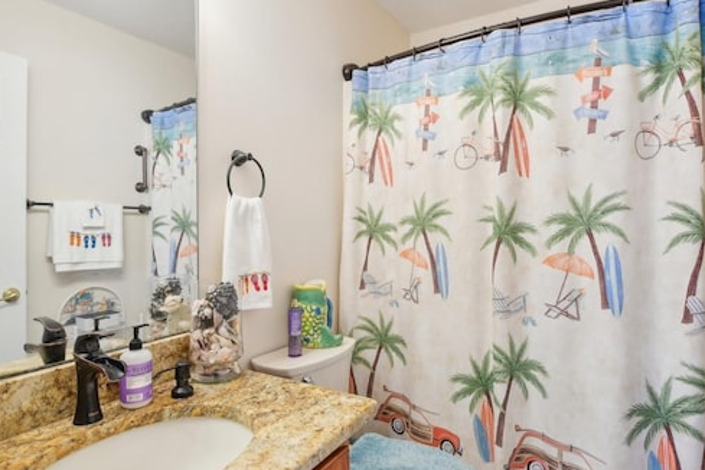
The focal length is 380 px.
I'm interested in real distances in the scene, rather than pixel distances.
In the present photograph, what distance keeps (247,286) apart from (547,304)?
1068mm

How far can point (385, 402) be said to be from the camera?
1736 millimetres

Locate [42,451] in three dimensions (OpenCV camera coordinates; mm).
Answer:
(-598, 419, 735)

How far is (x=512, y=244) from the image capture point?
145cm

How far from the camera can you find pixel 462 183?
5.14 feet

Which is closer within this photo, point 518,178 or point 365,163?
point 518,178

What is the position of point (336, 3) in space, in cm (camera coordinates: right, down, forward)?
(-7, -108, 178)

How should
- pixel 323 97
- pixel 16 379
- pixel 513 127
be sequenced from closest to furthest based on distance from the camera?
pixel 16 379 → pixel 513 127 → pixel 323 97

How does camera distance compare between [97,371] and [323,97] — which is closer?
[97,371]

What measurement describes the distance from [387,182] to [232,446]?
3.97 ft

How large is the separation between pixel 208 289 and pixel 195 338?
17 centimetres

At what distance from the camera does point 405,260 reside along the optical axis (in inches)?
66.6

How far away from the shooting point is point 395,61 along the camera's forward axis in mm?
1729

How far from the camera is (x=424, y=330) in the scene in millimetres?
1638

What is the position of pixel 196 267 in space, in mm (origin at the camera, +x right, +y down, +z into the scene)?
(-485, 101, 1189)

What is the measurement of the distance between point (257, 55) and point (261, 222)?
2.03 ft

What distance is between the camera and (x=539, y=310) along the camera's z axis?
1396 millimetres

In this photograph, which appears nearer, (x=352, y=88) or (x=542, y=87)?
(x=542, y=87)

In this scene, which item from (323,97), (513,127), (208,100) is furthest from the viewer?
(323,97)

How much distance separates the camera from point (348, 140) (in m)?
1.83

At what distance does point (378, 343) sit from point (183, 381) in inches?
37.2

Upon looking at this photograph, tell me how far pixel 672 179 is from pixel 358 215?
3.78 feet

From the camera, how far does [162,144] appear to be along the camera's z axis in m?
1.11
